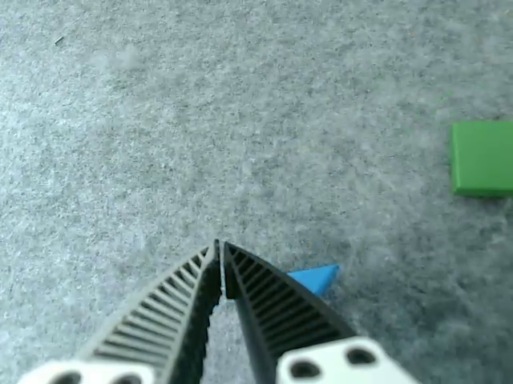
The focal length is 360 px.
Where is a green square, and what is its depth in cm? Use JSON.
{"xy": [482, 143], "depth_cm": 16.4}
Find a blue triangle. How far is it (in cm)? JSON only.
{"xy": [316, 279], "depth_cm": 16.3}
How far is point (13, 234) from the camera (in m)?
0.225
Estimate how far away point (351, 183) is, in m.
0.184
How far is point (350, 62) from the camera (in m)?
0.210
